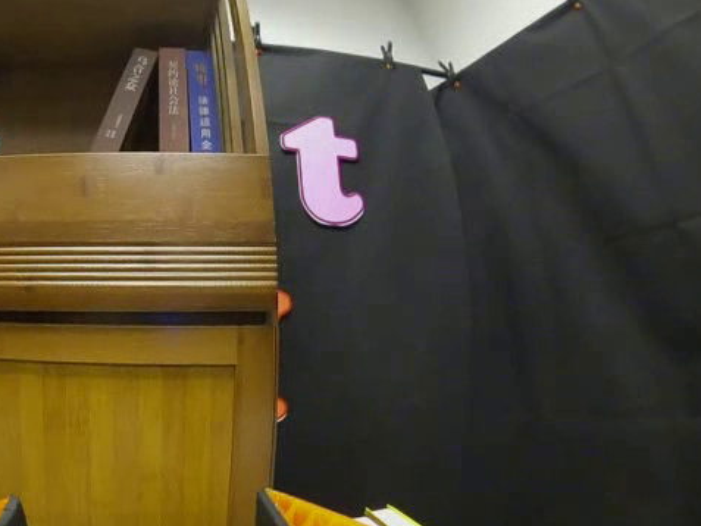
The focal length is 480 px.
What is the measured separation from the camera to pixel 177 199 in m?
0.36

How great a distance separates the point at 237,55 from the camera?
499mm

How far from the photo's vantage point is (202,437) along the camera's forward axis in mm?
346

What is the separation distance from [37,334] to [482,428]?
1057 mm

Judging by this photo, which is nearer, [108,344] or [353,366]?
[108,344]

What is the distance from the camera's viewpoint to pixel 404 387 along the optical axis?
105.7 centimetres

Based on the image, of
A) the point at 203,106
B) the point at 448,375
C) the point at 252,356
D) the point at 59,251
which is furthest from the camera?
the point at 448,375

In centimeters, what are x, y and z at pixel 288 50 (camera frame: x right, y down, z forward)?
(-11.3, -65.1, 117.2)

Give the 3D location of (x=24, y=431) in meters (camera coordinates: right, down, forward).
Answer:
(-0.246, 0.159, 0.284)

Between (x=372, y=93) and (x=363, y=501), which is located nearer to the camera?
(x=363, y=501)

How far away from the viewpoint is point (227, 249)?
0.37 meters

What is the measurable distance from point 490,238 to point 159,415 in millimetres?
1020

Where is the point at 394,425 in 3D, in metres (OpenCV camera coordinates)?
(0.128, 0.407, 1.032)

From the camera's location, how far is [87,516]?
0.29 meters

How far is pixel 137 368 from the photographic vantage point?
0.33m

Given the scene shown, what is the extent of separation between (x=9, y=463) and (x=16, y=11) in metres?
0.77

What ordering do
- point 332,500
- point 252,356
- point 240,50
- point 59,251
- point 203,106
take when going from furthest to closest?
point 332,500
point 203,106
point 240,50
point 252,356
point 59,251

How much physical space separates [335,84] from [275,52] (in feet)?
0.61

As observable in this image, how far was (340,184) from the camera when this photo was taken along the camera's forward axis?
1.09 m

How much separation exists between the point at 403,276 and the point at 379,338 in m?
0.17

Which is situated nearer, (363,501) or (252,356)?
(252,356)

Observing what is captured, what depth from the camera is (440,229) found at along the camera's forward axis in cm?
118.1

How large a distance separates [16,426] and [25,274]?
5.78 inches
